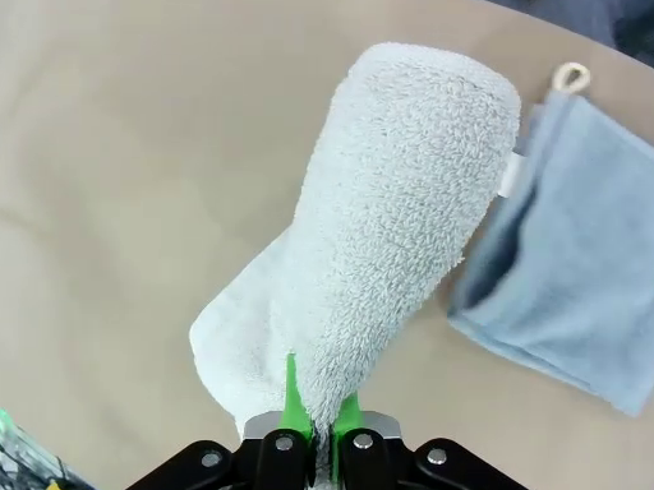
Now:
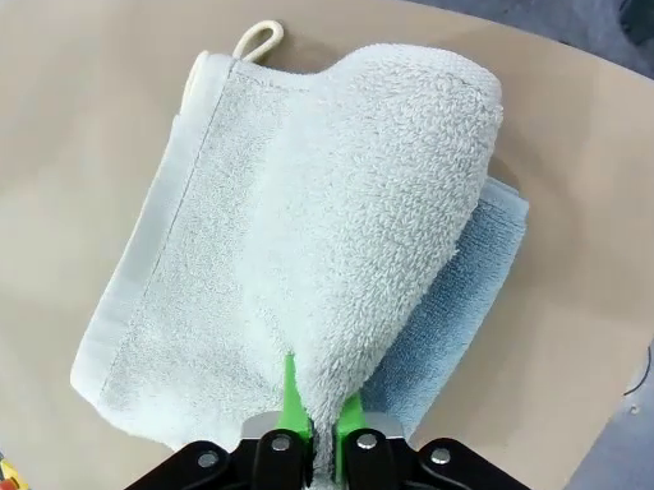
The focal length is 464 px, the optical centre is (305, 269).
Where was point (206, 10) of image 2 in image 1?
[502, 32]
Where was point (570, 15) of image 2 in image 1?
[571, 29]
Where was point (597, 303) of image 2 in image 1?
out of view
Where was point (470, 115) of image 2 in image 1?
moved
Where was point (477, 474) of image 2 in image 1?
on the gripper
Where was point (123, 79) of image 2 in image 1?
hidden
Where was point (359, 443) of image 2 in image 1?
on the gripper
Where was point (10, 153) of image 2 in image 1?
[178, 135]
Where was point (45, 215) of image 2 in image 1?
[255, 207]
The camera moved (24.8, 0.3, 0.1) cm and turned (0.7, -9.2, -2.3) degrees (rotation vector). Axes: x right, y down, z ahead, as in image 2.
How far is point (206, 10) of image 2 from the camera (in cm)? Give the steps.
Same point in image 1: (502, 32)
Lens distortion: too large to triangulate
Depth by eye ≈ 25.1 cm
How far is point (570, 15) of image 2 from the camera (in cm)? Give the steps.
Same point in image 1: (571, 29)
Lens distortion: too large to triangulate
Depth by eye ≈ 83.4 cm
